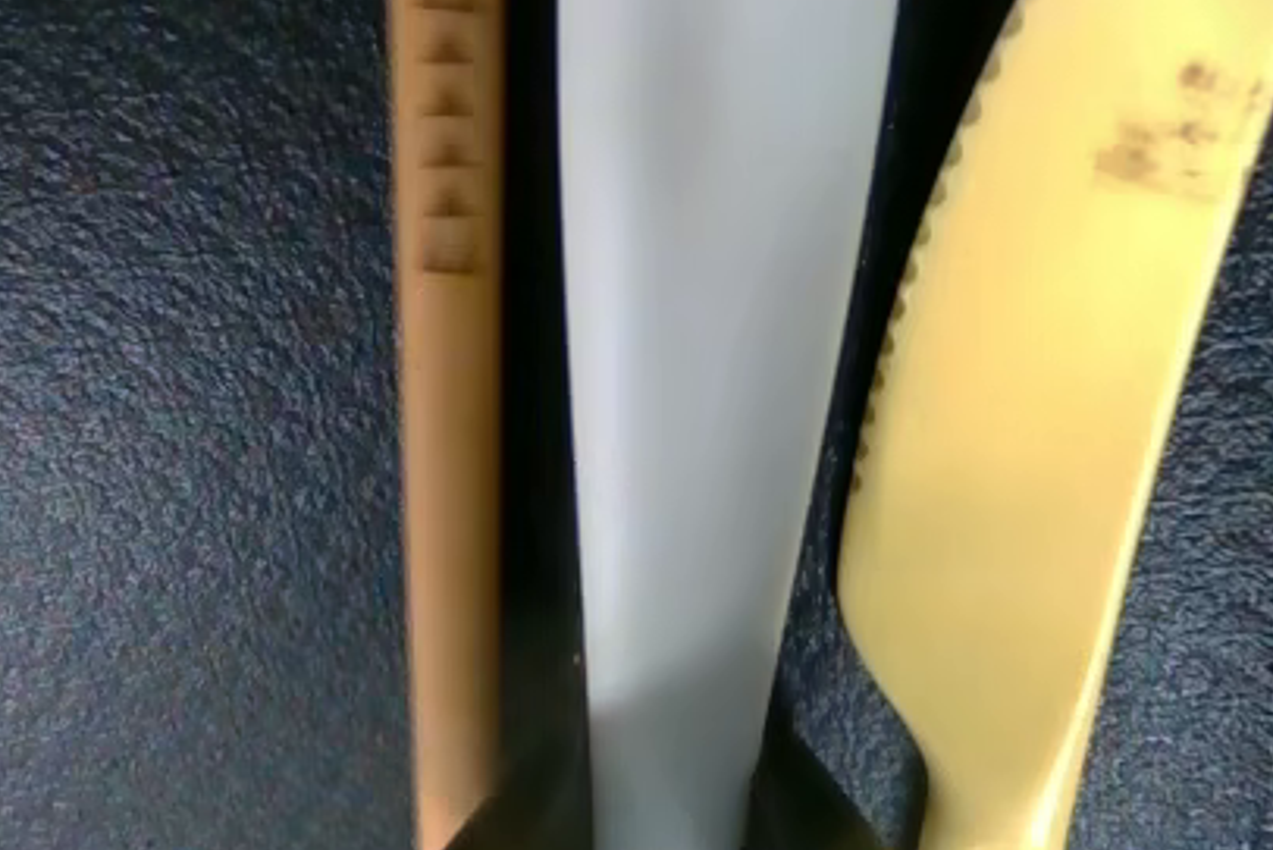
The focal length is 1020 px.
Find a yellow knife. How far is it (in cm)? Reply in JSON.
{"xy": [1086, 315], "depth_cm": 7.5}
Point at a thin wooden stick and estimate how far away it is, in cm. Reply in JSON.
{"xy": [440, 315], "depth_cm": 8.2}
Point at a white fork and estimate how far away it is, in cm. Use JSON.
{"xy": [722, 315], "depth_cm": 7.6}
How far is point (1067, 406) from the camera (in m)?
0.078
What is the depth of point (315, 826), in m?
0.109
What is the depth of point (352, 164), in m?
0.084
